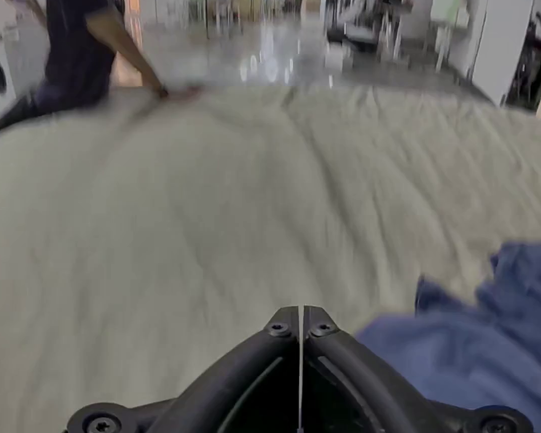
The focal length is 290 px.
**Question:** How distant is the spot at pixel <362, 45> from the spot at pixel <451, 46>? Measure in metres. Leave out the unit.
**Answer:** 1.38

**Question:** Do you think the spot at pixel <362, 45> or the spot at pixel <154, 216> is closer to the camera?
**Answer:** spot at pixel <154, 216>

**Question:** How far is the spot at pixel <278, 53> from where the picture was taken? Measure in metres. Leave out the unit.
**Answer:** 3.28

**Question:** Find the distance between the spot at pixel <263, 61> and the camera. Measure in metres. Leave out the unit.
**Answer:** 2.99

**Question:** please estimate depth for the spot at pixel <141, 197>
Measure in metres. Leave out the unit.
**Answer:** 0.41

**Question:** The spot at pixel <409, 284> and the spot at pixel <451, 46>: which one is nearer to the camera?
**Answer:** spot at pixel <409, 284>

